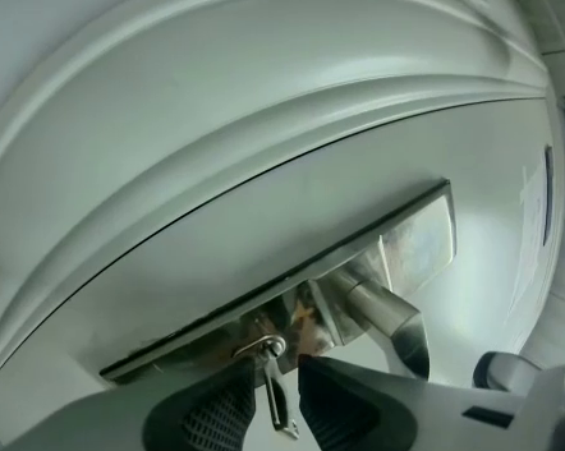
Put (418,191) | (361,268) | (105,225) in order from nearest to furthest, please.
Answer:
(105,225), (361,268), (418,191)

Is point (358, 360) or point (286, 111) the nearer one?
point (286, 111)

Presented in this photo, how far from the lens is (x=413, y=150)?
0.135 meters

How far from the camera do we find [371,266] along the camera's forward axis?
11.8cm

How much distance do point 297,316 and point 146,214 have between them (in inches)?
4.17

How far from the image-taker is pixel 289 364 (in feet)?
0.375

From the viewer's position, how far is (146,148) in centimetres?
8.3

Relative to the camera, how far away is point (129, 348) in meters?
0.091

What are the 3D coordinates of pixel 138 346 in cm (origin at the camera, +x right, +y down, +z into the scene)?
(-9.7, 7.7, 9.2)

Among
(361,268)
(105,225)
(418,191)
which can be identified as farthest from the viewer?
(418,191)

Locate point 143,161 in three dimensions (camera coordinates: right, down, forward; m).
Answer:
(-0.068, -0.035, 0.084)

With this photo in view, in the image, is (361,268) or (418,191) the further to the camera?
(418,191)

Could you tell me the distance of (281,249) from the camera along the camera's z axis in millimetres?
114

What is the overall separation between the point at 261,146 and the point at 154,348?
14.2 cm

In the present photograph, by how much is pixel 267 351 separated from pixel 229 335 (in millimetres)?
30

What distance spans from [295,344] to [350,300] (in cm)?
4.7

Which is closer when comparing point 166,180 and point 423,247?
point 166,180

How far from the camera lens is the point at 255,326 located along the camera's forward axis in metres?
0.104

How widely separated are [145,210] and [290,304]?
9.9cm

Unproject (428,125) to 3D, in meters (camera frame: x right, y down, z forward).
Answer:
(0.122, -0.089, 0.138)

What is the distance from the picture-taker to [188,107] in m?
0.084

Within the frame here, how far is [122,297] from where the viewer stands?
90 mm

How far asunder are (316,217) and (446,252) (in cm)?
12.8
